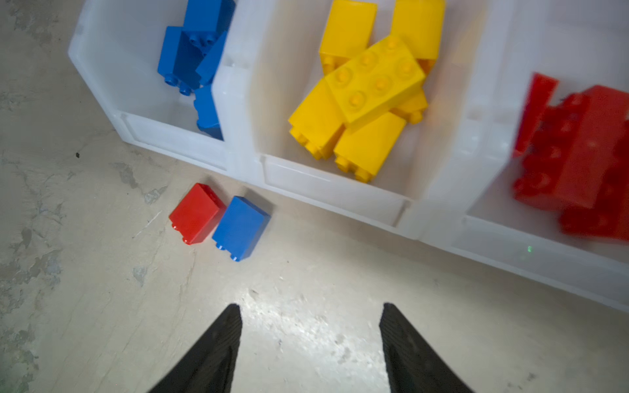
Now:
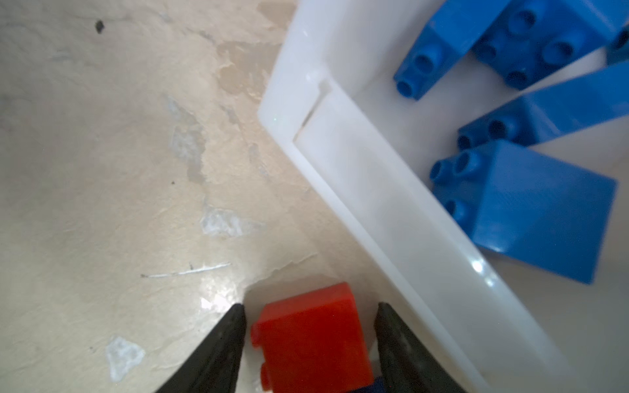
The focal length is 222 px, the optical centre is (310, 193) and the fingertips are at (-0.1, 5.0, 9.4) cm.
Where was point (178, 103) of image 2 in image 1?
[116, 162]
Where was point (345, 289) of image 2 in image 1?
[198, 184]
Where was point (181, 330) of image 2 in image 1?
[156, 249]
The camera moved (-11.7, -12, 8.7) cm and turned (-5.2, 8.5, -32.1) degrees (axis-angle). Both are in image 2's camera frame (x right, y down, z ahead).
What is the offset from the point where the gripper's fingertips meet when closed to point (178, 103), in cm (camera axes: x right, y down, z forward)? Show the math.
Match in image 1: (116, 162)
Lens distortion: small
Without the rotation = (116, 162) rotated by (5.2, -8.5, 32.1) degrees = (105, 7)
Shift in y = 7 - 103 = -96 px
Pixels from centre = 7 - 193 = -186 px
Depth = (focal length * move down - pixels from centre * move ahead) / shift = (222 * (-12) - (-186) * 8.7) / (-96) = (-2664 - (-1618.2)) / (-96) = -1045.8 / (-96) = 10.9 cm
Right of the camera: about -6.6 cm
Down from the camera: about -4.1 cm
Offset = (right, down, depth) - fingertips = (-6.6, -4.1, 10.9) - (-0.1, 5.0, 9.4) = (-6.5, -9.1, 1.5) cm
Would the fingertips close on that exact spot? no
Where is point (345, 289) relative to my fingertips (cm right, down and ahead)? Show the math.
Match in image 1: (198, 184)
Lens distortion: small
Without the rotation = (198, 184) rotated by (5.2, -8.5, 32.1) degrees = (183, 89)
Shift in y = 89 - 289 = -200 px
Pixels from centre = 89 - 193 = -104 px
Depth = (focal length * move down - pixels from centre * move ahead) / shift = (222 * (-12) - (-104) * 8.7) / (-200) = (-2664 - (-904.8)) / (-200) = -1759.2 / (-200) = 8.8 cm
Right of the camera: about 1.4 cm
Down from the camera: about 3.6 cm
Offset = (right, down, depth) - fingertips = (1.4, 3.6, 8.8) - (-0.1, 5.0, 9.4) = (1.5, -1.4, -0.6) cm
Would the fingertips close on that exact spot? maybe
